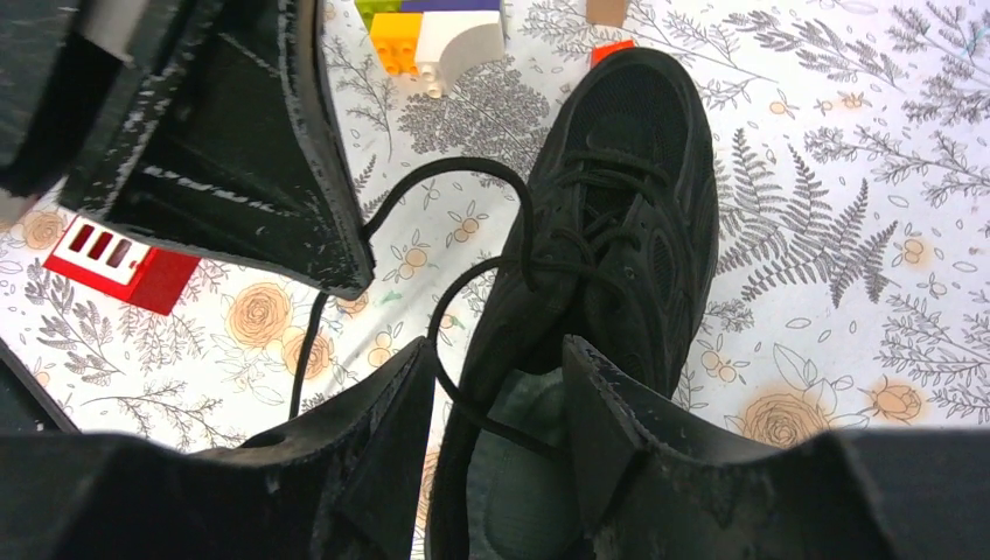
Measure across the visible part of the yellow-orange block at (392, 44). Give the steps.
True size ~ 2.7 cm
Opposite edges: (374, 44), (416, 44)
Apparent size = 416 - 374 = 42 px
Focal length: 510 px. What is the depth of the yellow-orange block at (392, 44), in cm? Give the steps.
Depth = focal length * true size / apparent size = 510 * 2.7 / 42 = 32.8 cm
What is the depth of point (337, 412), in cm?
9.0
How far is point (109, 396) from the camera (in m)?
0.29
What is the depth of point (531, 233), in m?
0.18
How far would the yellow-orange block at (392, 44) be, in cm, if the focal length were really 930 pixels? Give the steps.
Depth = focal length * true size / apparent size = 930 * 2.7 / 42 = 59.8 cm
